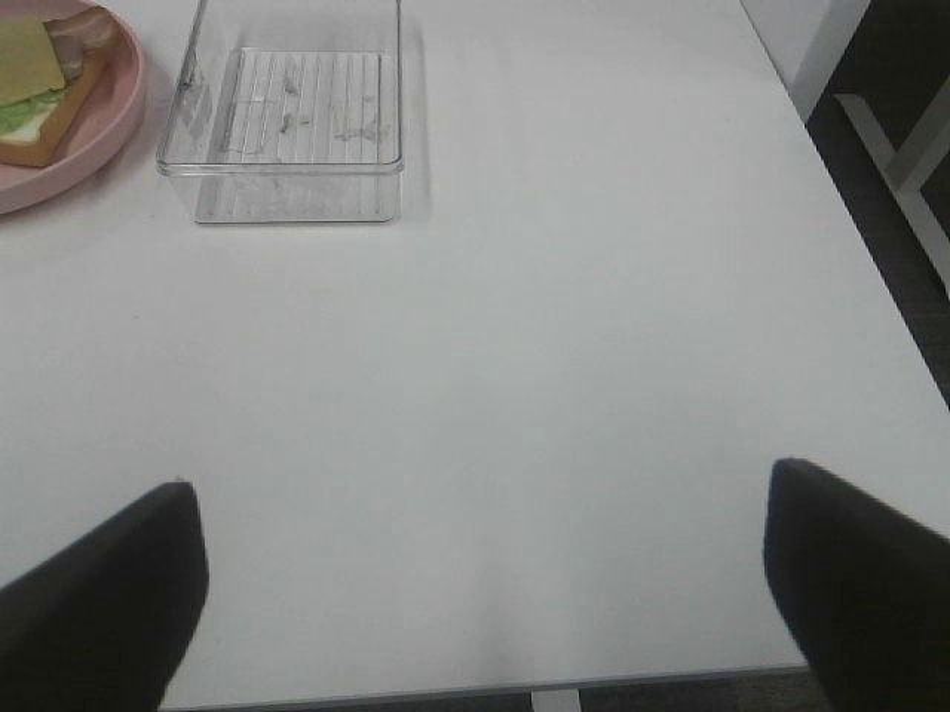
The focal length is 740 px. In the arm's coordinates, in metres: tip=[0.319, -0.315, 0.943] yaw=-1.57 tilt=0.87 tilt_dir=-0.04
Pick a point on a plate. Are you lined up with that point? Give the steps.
Plate: pixel (89, 149)
Going straight down, the gripper lands at: (434, 654)
Offset right in the picture ≈ -0.203 m
Offset up in the picture ≈ 0.268 m
Picture right, in the arm's axes = (cos(yaw), sin(yaw)) = (cos(-1.57), sin(-1.57)) = (0.001, -1.000)
Picture up, in the arm's axes = (-sin(yaw), cos(yaw)) = (1.000, 0.001)
Move = offset right × picture right + offset up × picture up = -0.203 × (0.001, -1.000) + 0.268 × (1.000, 0.001) = (0.268, 0.203) m
New position = tip + move = (0.319, -0.315) + (0.268, 0.203) = (0.587, -0.112) m
Distance to move = √(0.268² + 0.203²) = 0.336 m
Lined up (within 0.02 m)? 0.336 ≥ 0.02, so no
